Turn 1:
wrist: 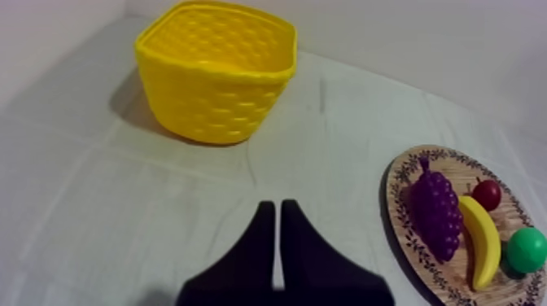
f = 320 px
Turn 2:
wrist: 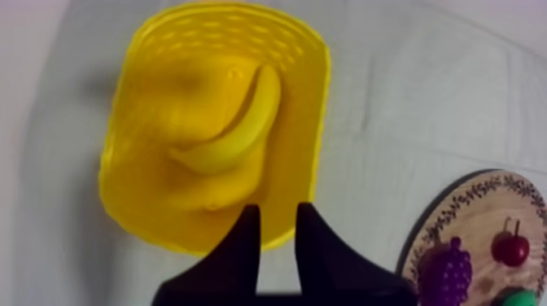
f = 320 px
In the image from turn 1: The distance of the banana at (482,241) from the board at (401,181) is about 145 mm.
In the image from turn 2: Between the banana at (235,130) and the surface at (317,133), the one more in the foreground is the surface at (317,133).
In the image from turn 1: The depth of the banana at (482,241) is 335 mm.
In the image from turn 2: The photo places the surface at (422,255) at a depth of 364 mm.
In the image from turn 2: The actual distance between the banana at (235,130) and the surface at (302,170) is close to 119 mm.
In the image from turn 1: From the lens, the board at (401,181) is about 411 mm away.
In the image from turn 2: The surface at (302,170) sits 288 mm from the camera.
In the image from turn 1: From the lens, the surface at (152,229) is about 287 mm away.
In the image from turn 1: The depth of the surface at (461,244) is 359 mm.
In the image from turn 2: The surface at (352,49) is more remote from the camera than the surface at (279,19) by 108 mm.
